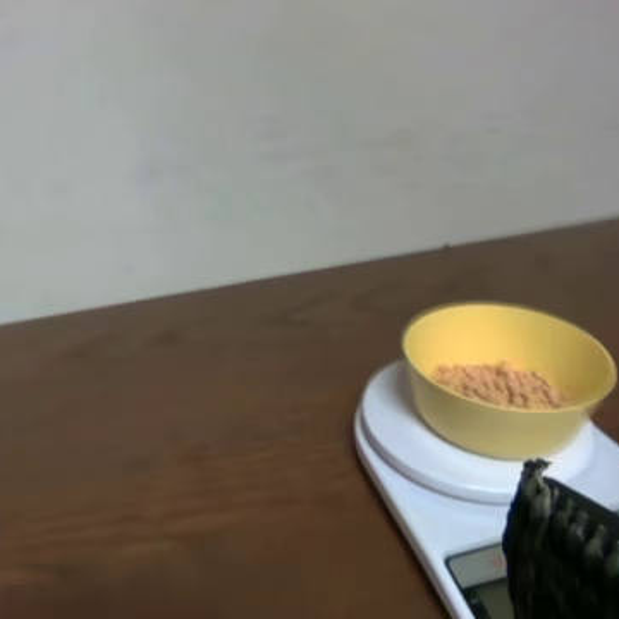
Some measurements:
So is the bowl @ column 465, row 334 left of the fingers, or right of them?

right

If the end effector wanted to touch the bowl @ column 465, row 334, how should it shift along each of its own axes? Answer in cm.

right by 14.9 / down by 11.4 / forward by 27.1

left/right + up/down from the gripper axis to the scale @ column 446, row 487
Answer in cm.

right by 11.0 / down by 15.5

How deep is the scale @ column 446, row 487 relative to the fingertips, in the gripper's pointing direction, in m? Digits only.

0.167

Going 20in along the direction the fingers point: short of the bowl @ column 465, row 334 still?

No.

